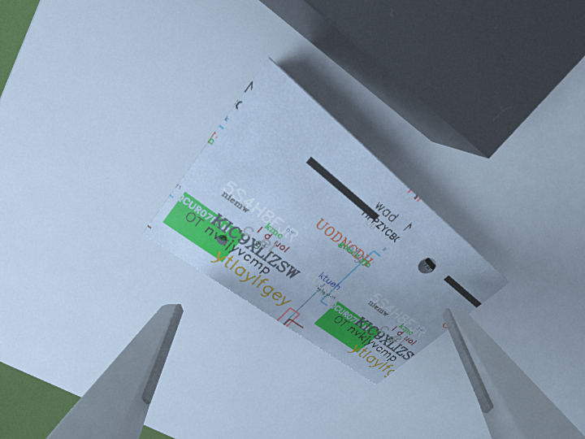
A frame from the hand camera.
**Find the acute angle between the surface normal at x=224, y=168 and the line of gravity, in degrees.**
0 deg.

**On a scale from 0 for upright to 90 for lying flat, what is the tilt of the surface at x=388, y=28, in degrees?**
90 deg.

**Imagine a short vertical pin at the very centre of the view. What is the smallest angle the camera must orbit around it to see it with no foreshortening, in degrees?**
68 deg.

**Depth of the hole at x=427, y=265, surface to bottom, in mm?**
9 millimeters.

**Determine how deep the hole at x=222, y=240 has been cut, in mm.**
4 millimeters.

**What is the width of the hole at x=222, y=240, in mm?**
5 millimeters.

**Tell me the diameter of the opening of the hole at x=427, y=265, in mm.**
9 millimeters.

